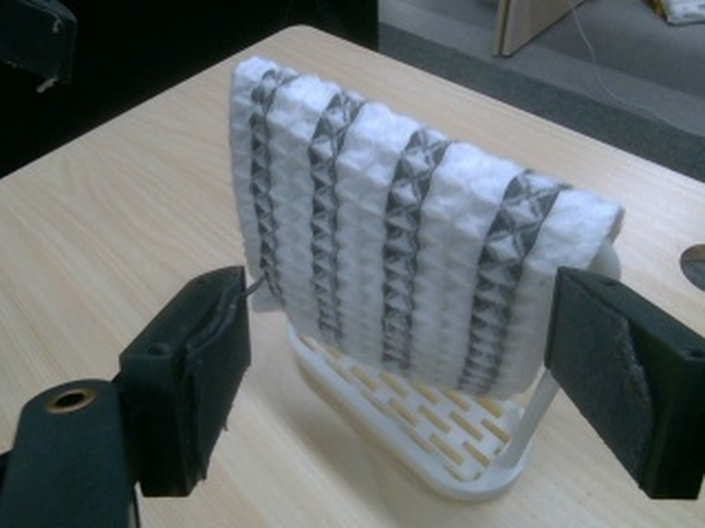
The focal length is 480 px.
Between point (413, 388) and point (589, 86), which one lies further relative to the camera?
point (589, 86)

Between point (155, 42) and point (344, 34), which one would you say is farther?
point (344, 34)

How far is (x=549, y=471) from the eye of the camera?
0.859ft

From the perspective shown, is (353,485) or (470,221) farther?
(353,485)

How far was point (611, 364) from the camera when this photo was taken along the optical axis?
78mm

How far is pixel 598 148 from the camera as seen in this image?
0.423m

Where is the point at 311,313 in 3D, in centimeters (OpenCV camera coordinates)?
(-1.9, 2.3, 22.3)

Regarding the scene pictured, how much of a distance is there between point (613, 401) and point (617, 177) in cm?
38.0

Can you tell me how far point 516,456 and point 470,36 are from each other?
1845mm

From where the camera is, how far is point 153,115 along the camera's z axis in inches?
20.39

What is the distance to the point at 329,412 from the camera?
0.967 feet

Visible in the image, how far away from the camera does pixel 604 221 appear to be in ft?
0.385

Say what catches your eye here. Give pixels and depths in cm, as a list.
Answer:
- cloth (406, 232): 15.0 cm
- rack (426, 434): 26.8 cm

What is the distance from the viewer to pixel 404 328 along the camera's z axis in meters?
0.186

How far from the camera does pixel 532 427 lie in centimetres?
20.2

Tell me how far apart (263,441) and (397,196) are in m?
0.202

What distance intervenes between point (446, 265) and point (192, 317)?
0.324ft

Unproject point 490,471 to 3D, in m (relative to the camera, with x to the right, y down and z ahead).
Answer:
(0.070, 0.105, 0.241)
